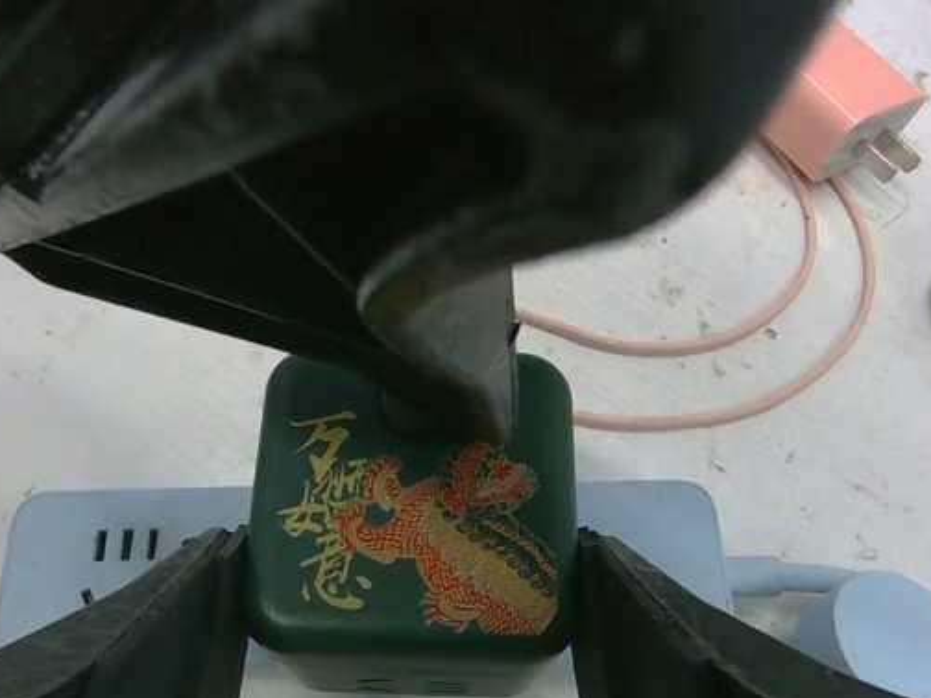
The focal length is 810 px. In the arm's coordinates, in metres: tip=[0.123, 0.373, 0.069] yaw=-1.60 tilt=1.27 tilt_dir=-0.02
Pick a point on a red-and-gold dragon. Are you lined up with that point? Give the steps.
Red-and-gold dragon: at (486, 567)
Going straight down, the gripper lands at: (408, 540)
Error right in the image: about 0.013 m
Error up in the image: about -0.010 m
Image right, in the arm's axes = (cos(yaw), sin(yaw)) = (cos(-1.60), sin(-1.60)) = (-0.029, -1.000)
Image up, in the arm's axes = (-sin(yaw), cos(yaw)) = (1.000, -0.029)
Move = error right * image right + error up * image up = 0.013 * (-0.029, -1.000) + (-0.010) * (1.000, -0.029) = (-0.010, -0.013) m
Goal = tip + move = (0.123, 0.373) + (-0.010, -0.013) = (0.113, 0.360) m
Distance to move = sqrt((-0.010)^2 + (-0.013)^2) = 0.016 m
Lined up (within 0.02 m)? 0.016 < 0.02, so yes
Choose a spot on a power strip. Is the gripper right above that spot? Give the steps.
Power strip: at (89, 536)
Going straight down, the gripper lands at: (408, 540)
Error right in the image: about -0.079 m
Error up in the image: about 0.013 m
Image right, in the arm's axes = (cos(yaw), sin(yaw)) = (cos(-1.60), sin(-1.60)) = (-0.029, -1.000)
Image up, in the arm's axes = (-sin(yaw), cos(yaw)) = (1.000, -0.029)
Move = error right * image right + error up * image up = -0.079 * (-0.029, -1.000) + 0.013 * (1.000, -0.029) = (0.015, 0.079) m
Goal = tip + move = (0.123, 0.373) + (0.015, 0.079) = (0.138, 0.452) m
Distance to move = sqrt(0.015^2 + 0.079^2) = 0.080 m
Lined up (within 0.02 m)? 0.080 >= 0.02, so no
